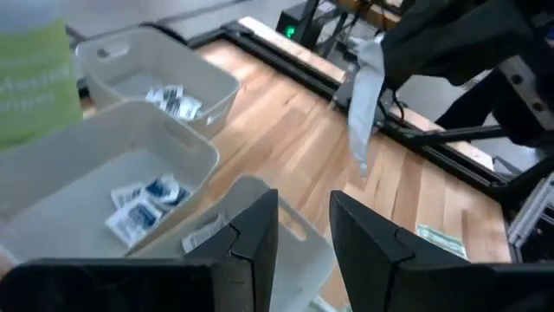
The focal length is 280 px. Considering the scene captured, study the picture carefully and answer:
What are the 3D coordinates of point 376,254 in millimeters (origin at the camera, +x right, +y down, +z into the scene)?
(23, 23, 67)

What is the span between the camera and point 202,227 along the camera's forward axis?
31.4 centimetres

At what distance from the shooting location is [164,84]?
0.487 meters

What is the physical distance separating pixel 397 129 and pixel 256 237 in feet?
2.002

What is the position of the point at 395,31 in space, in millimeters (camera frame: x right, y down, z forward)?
(68, -74, 164)

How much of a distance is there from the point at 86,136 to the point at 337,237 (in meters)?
0.319

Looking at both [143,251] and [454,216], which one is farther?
[454,216]

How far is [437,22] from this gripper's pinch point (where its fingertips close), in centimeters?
13.9

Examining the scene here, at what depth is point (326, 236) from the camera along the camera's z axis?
0.396 metres

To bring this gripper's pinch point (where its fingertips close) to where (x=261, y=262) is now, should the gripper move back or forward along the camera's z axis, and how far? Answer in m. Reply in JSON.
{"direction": "back", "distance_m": 0.038}

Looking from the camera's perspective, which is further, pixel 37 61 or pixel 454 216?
pixel 454 216

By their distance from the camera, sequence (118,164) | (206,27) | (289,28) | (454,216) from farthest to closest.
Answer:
(206,27) > (289,28) > (454,216) > (118,164)

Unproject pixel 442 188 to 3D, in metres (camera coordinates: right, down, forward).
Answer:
(0.332, 0.062, 0.563)

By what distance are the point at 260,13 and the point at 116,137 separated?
10.285 ft

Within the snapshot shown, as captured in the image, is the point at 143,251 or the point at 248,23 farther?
the point at 248,23

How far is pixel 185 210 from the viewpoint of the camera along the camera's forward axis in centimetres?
30.7

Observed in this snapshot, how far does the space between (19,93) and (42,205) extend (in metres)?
0.131

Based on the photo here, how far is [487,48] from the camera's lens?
0.518ft

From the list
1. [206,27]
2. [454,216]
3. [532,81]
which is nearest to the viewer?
[532,81]

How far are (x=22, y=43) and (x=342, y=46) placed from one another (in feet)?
9.201

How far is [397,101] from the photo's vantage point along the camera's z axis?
66.1 cm

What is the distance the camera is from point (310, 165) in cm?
48.4

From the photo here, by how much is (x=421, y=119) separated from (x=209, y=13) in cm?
259.3

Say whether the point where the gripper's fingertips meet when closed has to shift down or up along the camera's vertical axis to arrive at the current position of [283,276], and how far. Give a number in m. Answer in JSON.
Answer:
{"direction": "down", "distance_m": 0.121}

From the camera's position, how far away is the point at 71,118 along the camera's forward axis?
287 millimetres

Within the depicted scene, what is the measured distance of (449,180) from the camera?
0.591m

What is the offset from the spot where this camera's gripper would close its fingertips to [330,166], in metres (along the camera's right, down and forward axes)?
(0.081, -0.004, 0.387)
